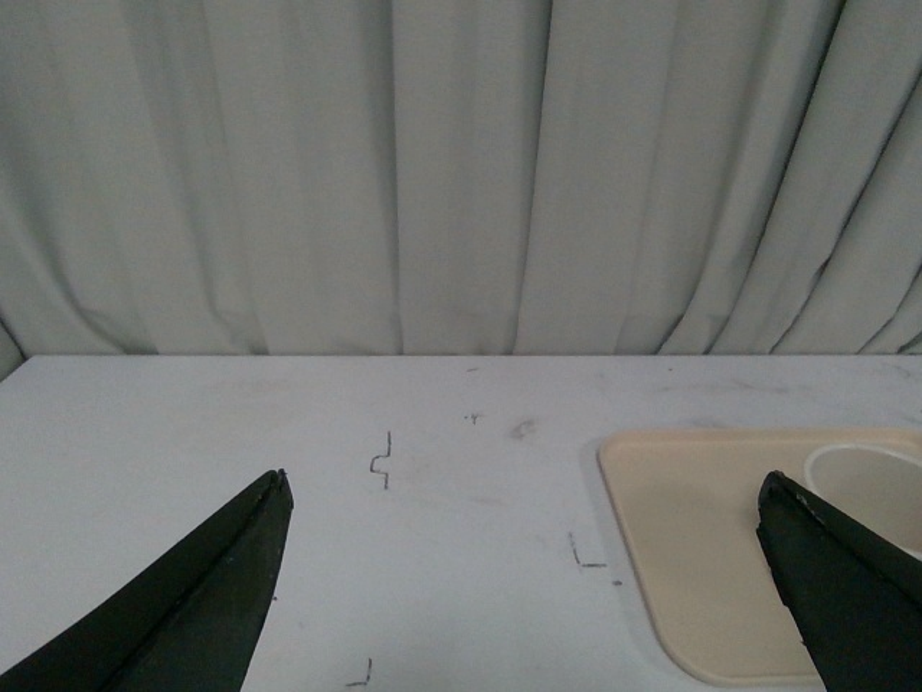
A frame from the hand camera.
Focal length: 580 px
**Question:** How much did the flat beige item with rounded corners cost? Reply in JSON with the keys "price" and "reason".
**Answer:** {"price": null, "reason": "The photo doesn't show what it cost, so I can't tell."}

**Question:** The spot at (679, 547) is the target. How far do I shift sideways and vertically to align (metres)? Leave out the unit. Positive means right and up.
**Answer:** (0.147, -0.252)

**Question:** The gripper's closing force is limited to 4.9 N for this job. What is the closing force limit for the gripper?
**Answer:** 4.9 N

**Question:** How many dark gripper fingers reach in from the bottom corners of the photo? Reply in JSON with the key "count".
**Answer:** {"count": 2}

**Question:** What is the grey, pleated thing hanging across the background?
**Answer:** A curtain

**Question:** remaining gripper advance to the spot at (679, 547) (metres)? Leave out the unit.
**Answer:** 0.206

